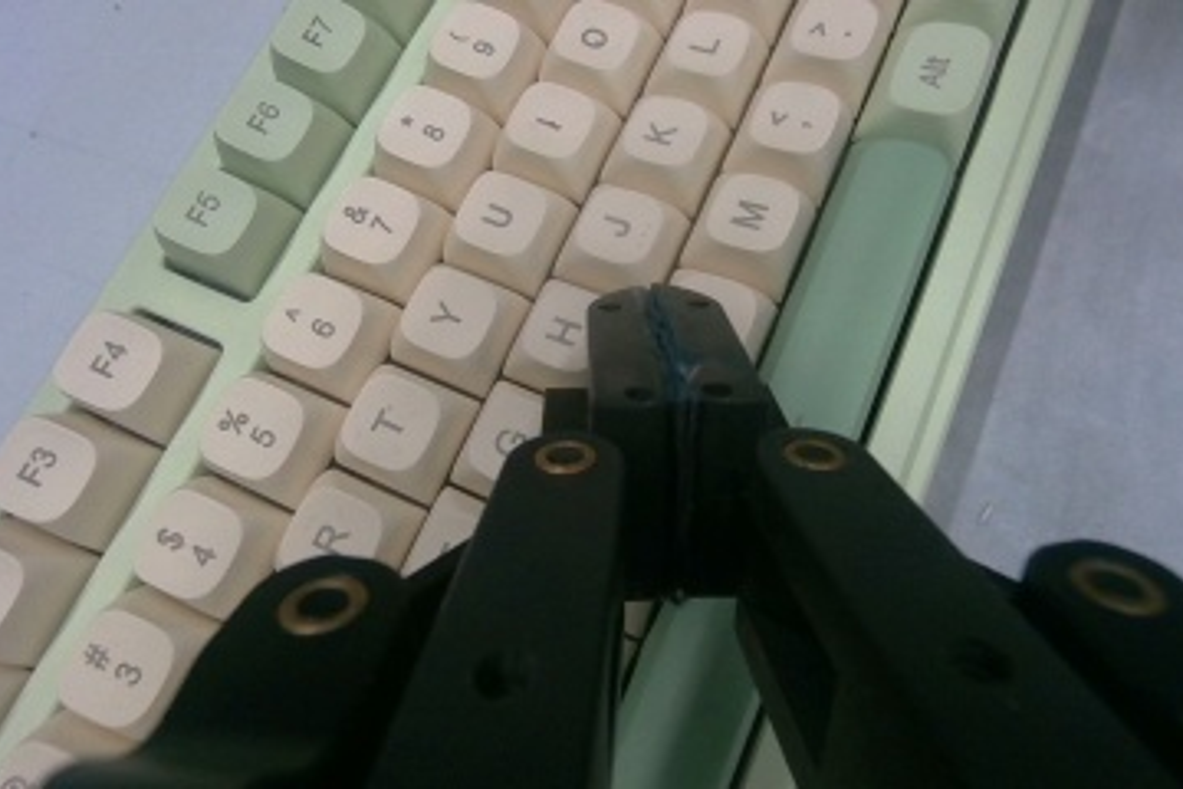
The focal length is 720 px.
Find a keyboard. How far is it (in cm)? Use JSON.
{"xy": [474, 162], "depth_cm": 12.1}
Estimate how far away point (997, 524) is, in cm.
12.0
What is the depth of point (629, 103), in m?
0.124
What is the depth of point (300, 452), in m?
0.108
